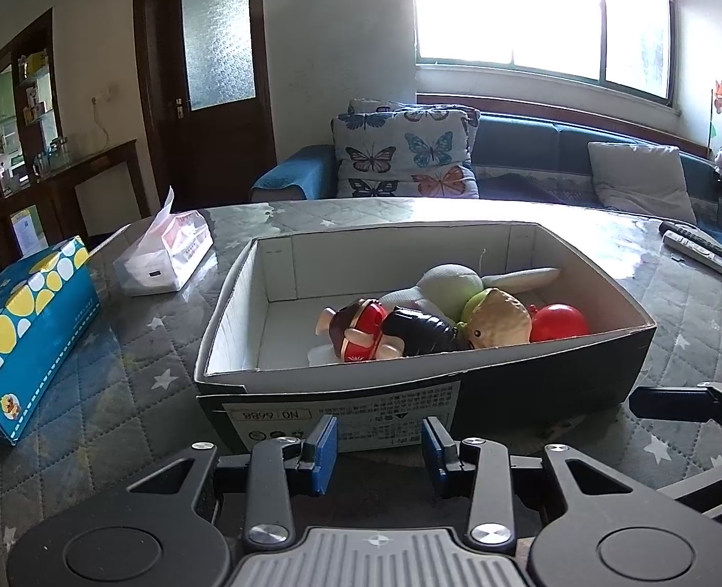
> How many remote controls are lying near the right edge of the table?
There are two remote controls.
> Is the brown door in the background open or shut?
The brown door is shut.
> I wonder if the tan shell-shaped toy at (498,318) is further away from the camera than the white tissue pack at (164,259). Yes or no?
No
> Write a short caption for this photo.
Robot gripper facing a box of toys in a living room
